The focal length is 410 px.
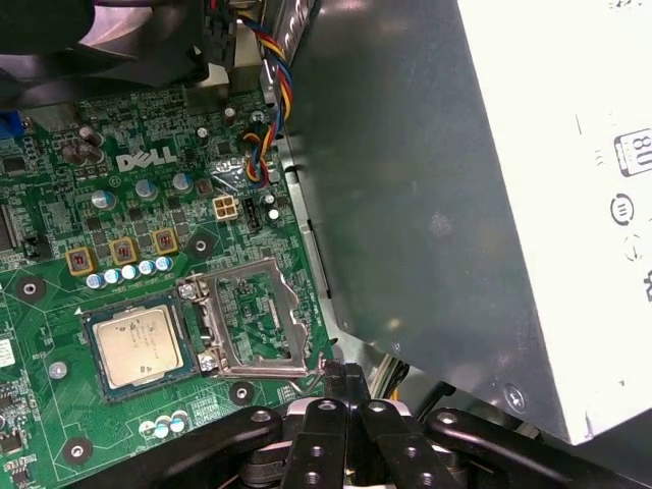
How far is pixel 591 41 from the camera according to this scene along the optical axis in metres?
0.08

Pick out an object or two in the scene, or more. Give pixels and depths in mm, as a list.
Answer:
- grey power supply box (428, 204): 104 mm
- cpu (139, 347): 183 mm
- green motherboard (46, 307): 179 mm

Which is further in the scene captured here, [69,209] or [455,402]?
[455,402]

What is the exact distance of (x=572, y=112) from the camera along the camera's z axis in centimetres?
8.0

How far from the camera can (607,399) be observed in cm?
8.0

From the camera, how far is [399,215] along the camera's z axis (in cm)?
12.0

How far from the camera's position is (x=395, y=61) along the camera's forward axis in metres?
0.10

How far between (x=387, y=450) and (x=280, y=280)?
126 mm

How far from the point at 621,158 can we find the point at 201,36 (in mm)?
121

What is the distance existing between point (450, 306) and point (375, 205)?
0.147 ft

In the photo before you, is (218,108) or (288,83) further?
(218,108)

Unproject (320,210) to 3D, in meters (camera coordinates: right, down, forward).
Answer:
(-0.002, -0.020, 0.197)

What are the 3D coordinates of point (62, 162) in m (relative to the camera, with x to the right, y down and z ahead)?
(-0.120, -0.041, 0.183)

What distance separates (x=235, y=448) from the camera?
0.310 feet

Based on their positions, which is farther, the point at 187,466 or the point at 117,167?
the point at 117,167

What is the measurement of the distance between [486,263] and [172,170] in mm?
159

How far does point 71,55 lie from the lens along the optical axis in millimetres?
132

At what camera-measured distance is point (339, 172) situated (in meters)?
0.16
